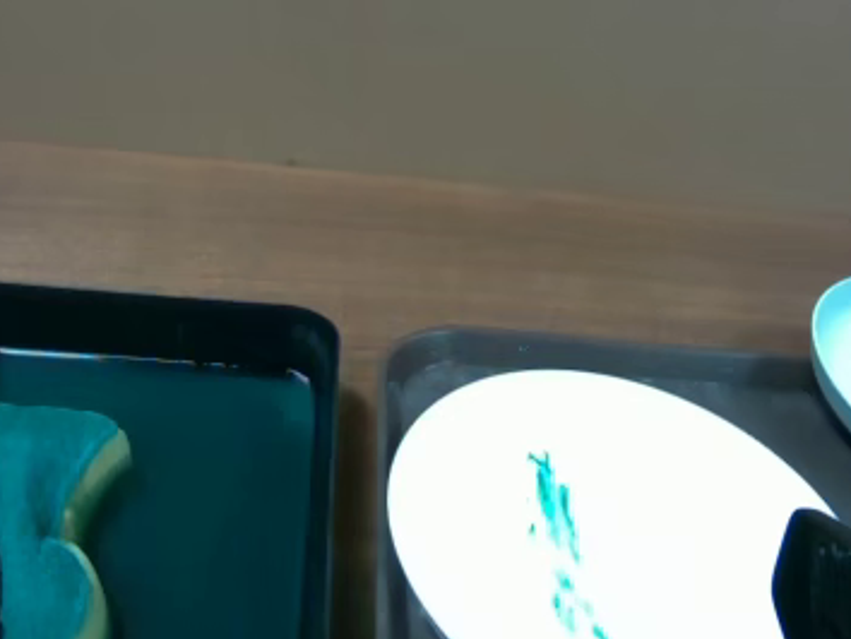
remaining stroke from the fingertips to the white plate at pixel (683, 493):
196 mm.
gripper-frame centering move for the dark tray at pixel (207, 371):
88 mm to the left, then 135 mm down.
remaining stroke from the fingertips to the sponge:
148 mm.
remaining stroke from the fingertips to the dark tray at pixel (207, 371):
250 mm.
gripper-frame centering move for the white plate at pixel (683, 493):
130 mm to the right, then 164 mm down.
